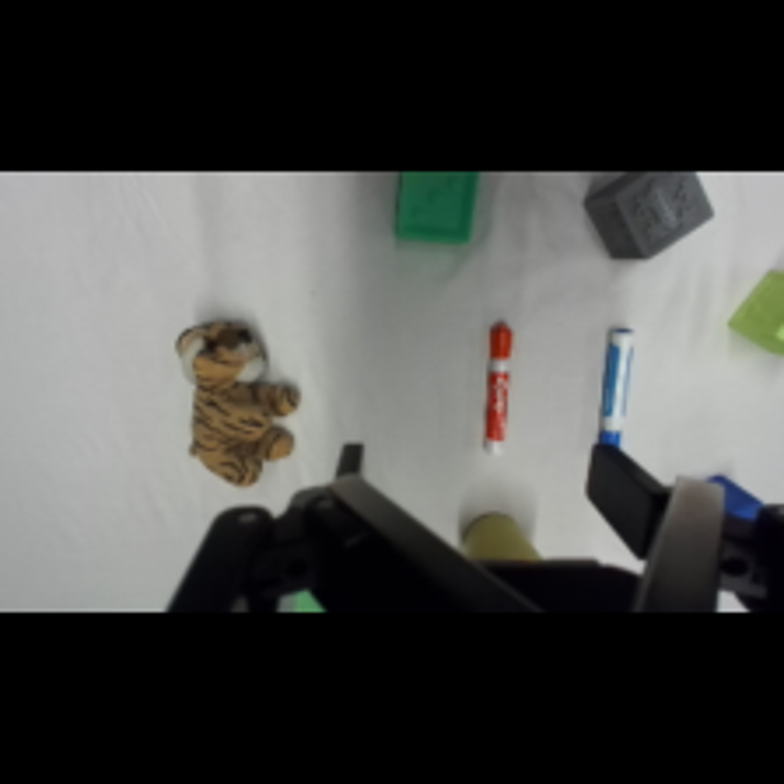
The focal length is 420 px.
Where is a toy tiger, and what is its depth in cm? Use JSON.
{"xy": [232, 404], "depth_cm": 35.4}
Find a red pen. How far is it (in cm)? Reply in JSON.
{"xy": [498, 383], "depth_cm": 40.0}
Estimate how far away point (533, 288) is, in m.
0.384
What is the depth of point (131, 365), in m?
0.395
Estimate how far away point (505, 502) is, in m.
0.452
